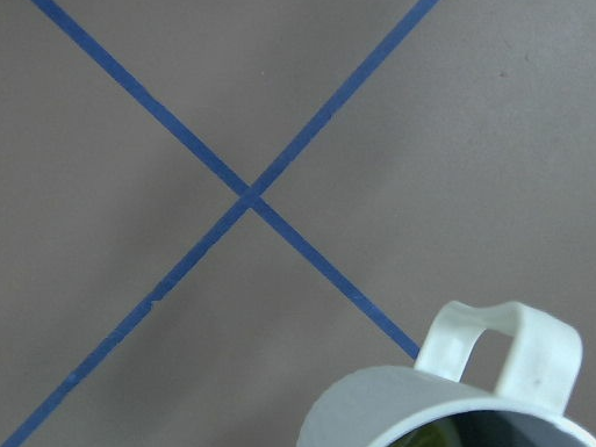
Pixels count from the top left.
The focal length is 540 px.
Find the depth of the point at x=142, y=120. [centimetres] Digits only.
36.5
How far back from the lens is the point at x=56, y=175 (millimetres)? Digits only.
362
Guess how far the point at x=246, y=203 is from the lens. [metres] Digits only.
0.381
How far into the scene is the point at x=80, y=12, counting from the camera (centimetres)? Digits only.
35.2
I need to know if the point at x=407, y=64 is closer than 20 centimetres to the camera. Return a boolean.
False
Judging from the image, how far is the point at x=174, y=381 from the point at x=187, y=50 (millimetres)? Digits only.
234
